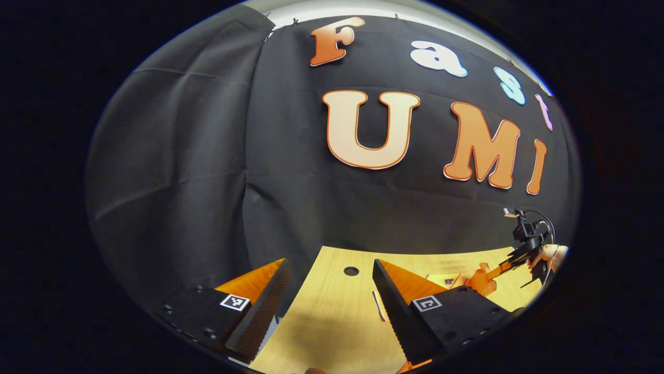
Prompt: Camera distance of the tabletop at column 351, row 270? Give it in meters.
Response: 0.537

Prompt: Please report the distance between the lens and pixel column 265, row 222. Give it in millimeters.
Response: 604

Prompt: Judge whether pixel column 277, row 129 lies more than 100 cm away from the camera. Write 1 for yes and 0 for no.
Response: 0

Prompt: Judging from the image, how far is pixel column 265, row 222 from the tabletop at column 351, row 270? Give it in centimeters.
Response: 38.5

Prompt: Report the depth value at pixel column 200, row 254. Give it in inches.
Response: 14.8

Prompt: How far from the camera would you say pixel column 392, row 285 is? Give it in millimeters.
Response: 94

